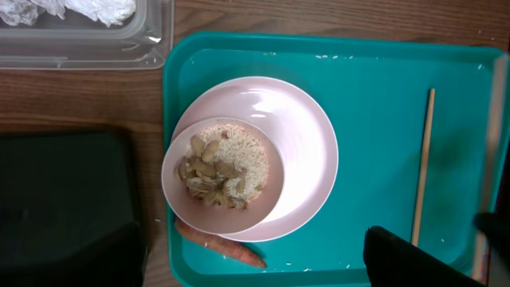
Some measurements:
[request] Quick one: is the white plate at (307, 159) leftward of the tool tip?
[reply] no
[request] How far laterally do the gripper fingers have to travel to be aligned with the carrot? Tell me briefly.
[reply] Should be 2.8 cm to the left.
[request] What's the depth of the carrot in this frame? Tell me briefly.
[reply] Somewhere near 30.0 cm.
[request] Estimate depth: the white plate. Tell me briefly.
[reply] Somewhere near 30.6 cm.
